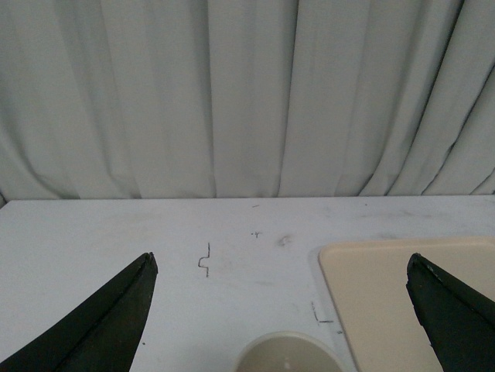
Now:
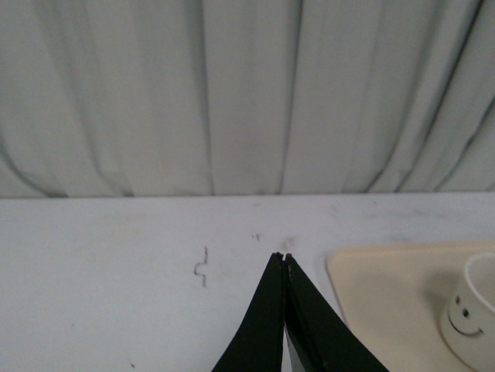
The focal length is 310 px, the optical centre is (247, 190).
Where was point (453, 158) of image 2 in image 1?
[437, 163]
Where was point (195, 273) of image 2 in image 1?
[199, 265]
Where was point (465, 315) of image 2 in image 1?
hidden
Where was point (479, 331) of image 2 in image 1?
hidden
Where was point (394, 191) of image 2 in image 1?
[384, 194]
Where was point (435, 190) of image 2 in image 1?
[422, 193]
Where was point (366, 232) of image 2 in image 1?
[357, 230]
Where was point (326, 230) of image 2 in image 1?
[320, 229]
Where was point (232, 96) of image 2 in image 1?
[233, 105]
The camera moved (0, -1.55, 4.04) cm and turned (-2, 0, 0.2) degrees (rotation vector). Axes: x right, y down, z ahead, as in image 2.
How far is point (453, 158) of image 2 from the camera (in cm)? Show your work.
Match in image 1: (437, 163)
Lens distortion: small
Corrected for the turn = (437, 163) rotated by (2, 0, -0.2) degrees = (438, 151)
Shift in x = 438 − 453 = -15 px
Pixels from centre = 438 − 247 = 191 px
Depth = (focal length × move right − pixels from centre × move ahead) / shift = (310 × 0 − 191 × 4.04) / (-15) = (0 − 771.64) / (-15) = -771.64 / (-15) = 51.4 cm
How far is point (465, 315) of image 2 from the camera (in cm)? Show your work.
Match in image 1: hidden, so can't triangulate
Depth ≈ 29.1 cm
